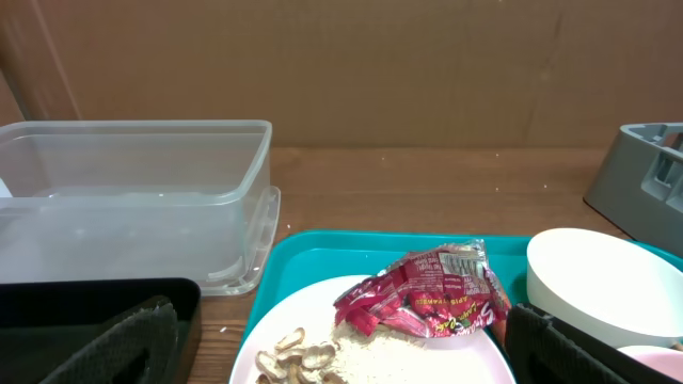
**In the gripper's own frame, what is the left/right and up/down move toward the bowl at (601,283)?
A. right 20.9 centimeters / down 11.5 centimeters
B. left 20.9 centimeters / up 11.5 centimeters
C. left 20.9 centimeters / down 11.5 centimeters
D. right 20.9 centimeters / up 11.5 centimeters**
A

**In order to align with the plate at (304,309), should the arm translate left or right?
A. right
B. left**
B

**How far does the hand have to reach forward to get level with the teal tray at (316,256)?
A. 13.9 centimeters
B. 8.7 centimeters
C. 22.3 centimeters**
C

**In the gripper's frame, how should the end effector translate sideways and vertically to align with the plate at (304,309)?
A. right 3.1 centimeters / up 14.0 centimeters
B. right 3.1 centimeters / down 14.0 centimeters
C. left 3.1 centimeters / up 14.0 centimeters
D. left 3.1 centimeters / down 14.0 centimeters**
D

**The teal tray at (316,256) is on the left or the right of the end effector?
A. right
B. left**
B

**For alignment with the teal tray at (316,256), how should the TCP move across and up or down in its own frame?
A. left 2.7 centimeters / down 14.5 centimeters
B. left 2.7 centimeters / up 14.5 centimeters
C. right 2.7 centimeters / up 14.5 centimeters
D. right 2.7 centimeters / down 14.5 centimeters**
A

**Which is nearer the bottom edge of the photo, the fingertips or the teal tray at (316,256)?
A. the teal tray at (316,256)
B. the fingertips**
B

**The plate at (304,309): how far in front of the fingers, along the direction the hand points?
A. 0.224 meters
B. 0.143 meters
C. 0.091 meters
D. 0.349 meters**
B

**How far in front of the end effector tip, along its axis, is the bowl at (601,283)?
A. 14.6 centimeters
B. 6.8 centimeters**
A

